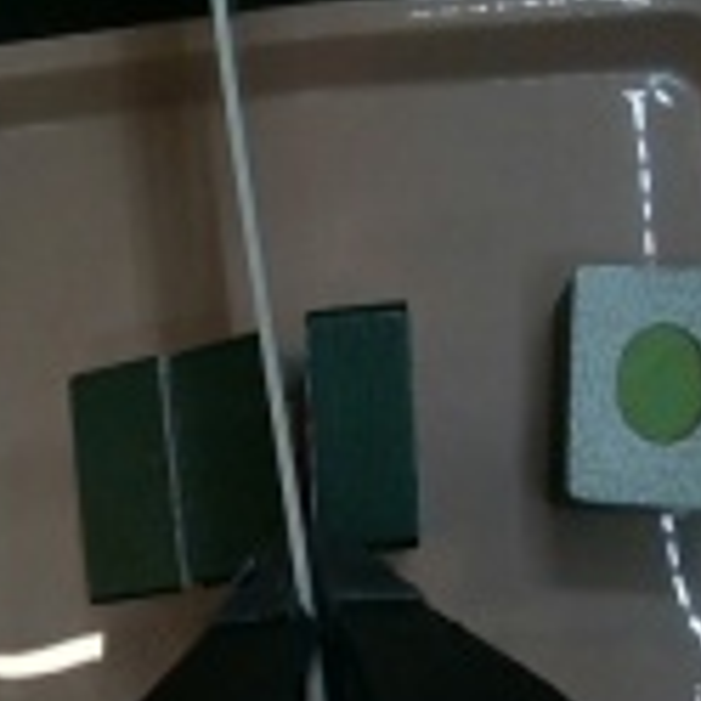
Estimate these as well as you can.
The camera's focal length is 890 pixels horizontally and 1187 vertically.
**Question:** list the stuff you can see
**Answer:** dark green blocks, pale block with a green oval, thin pale rod or cord, brownish tray-like surface, dark gripper

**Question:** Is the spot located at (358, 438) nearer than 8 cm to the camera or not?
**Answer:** No.

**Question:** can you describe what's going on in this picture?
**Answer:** a dark gripper reaches up from the bottom edge towards some dark green blocks on a brownish, shiny surface with a raised rim. a thin pale rod or cord runs from the top down to the gripper. off to the right there's a pale grey-blue block with a green oval on it, partly cut off by the edge of the photo.

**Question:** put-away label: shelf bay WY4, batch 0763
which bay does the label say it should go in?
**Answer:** it should go in bay WY4.

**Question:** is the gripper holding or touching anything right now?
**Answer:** its dark tip is right up against the dark green blocks, but i can't tell if it's actually gripping one.

